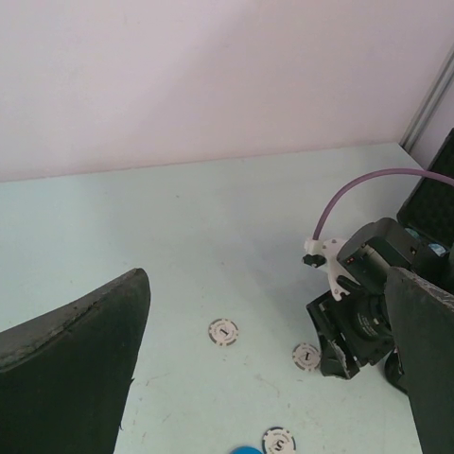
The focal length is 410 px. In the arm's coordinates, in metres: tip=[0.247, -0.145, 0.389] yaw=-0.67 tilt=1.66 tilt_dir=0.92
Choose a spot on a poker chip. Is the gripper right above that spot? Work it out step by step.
Poker chip: pixel (222, 331)
Where the gripper would land: below the picture
Error right in the picture ≈ 0.023 m
Error up in the picture ≈ 0.202 m
Picture right, in the arm's axes = (cos(yaw), sin(yaw)) = (cos(-0.67), sin(-0.67)) = (0.784, -0.621)
Picture up, in the arm's axes = (-sin(yaw), cos(yaw)) = (0.621, 0.784)
Move = error right × picture right + error up × picture up = 0.023 × (0.784, -0.621) + 0.202 × (0.621, 0.784) = (0.143, 0.144) m
Goal = tip + move = (0.247, -0.145) + (0.143, 0.144) = (0.390, -0.001) m
Length of the move = √(0.143² + 0.144²) = 0.203 m
Lined up (within 0.02 m)? 0.203 ≥ 0.02, so no
